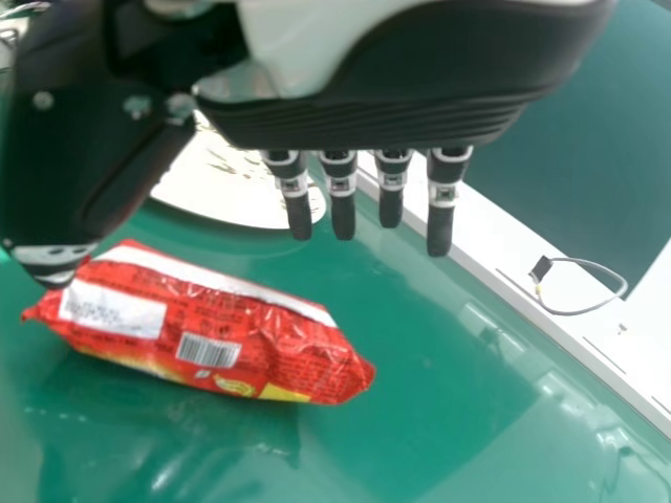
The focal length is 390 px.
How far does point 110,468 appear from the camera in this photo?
129 millimetres

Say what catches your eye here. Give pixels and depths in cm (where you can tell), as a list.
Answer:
- small cable [577,286]
- packet [211,330]: 15.6 cm

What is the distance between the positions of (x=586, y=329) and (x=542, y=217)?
0.509 feet

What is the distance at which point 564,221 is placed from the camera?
0.464 m

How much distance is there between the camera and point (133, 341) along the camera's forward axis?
0.473 feet

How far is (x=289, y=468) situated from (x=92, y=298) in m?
0.117

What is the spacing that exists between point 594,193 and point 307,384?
0.429 metres

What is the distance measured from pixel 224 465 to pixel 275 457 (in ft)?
0.083

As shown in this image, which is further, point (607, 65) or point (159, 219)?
point (607, 65)

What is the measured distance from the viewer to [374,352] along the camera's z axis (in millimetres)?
268

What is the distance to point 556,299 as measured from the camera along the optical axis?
432mm

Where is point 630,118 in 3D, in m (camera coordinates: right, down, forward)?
(0.331, -0.161, 0.396)

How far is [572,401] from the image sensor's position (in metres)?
0.327

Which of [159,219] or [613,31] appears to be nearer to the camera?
[159,219]

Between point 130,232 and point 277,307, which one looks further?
point 130,232

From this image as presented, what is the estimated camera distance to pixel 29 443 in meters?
0.116

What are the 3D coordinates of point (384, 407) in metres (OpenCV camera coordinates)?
(0.016, 0.095, 0.231)

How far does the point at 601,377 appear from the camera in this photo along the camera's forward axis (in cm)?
38.9
